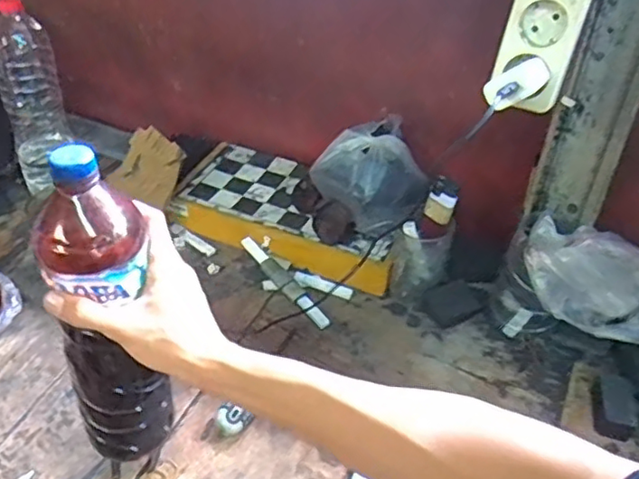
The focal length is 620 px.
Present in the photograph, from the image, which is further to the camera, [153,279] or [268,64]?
[268,64]

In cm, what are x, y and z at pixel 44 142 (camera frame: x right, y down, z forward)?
(-42.5, -15.0, 93.9)

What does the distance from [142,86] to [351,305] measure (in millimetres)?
531

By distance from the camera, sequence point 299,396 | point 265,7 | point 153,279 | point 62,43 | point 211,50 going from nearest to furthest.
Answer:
1. point 299,396
2. point 153,279
3. point 265,7
4. point 211,50
5. point 62,43

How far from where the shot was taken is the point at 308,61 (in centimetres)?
82.9

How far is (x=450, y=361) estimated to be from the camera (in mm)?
770

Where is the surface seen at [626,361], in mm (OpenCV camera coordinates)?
(342, 136, 719)

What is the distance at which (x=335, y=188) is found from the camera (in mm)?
838

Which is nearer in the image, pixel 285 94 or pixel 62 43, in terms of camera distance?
pixel 285 94

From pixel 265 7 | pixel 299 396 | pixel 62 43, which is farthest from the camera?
pixel 62 43

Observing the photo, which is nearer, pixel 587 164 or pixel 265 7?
pixel 587 164

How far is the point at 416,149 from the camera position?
885 millimetres

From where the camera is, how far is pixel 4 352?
2.470 feet

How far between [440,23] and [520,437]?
1.753 feet

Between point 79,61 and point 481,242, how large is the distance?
0.746m

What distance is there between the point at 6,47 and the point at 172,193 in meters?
0.298

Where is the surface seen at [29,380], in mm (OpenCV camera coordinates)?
(-344, 166, 726)

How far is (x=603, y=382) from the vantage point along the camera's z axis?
0.716 meters

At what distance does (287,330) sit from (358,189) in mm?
203

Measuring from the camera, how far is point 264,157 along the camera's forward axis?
3.302 ft

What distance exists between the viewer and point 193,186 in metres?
0.936

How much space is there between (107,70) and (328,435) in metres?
0.850

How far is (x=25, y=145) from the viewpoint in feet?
3.048
